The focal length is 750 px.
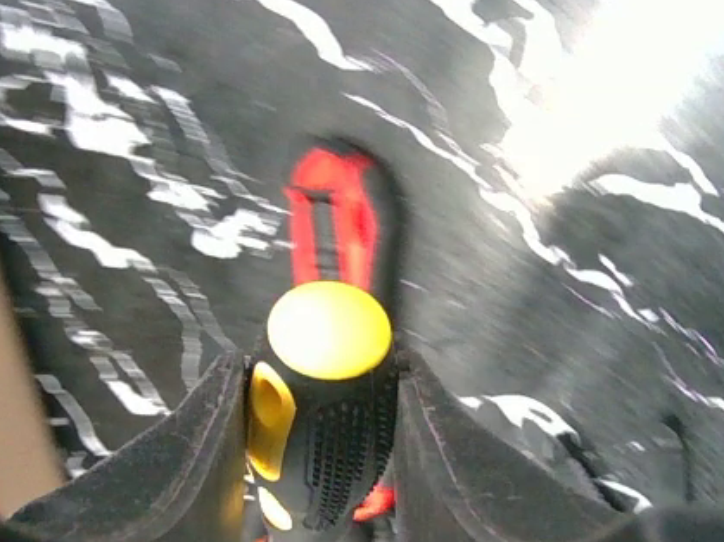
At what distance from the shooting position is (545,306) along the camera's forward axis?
0.26 m

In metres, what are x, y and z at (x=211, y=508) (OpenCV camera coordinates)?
(-0.016, 0.025, 0.078)

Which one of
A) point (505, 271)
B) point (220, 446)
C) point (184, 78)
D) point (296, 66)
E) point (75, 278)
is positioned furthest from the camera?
point (75, 278)

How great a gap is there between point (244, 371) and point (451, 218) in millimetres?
149

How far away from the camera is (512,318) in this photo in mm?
263

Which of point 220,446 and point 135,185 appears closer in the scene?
point 220,446

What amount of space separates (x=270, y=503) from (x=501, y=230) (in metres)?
0.14

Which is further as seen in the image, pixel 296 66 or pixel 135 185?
pixel 135 185

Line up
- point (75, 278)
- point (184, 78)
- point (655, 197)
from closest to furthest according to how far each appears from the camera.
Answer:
point (655, 197)
point (184, 78)
point (75, 278)

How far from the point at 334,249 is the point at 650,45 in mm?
120

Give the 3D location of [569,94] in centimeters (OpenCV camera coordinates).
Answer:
(6.5, -5.6, 23.8)

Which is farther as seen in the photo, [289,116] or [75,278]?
[75,278]

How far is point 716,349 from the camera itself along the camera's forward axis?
0.769ft

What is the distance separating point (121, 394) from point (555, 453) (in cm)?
21.1

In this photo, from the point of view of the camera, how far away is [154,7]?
30.5cm

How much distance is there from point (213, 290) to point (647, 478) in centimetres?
18.5

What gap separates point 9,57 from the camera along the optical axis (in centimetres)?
35.1

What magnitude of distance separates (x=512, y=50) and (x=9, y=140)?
25.4cm

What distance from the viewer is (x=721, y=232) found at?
0.23 metres

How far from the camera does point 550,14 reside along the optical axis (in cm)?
23.5

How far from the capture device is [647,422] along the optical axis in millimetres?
249

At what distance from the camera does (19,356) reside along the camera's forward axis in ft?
1.23

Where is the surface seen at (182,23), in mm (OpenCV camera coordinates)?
(-73, -100, 301)
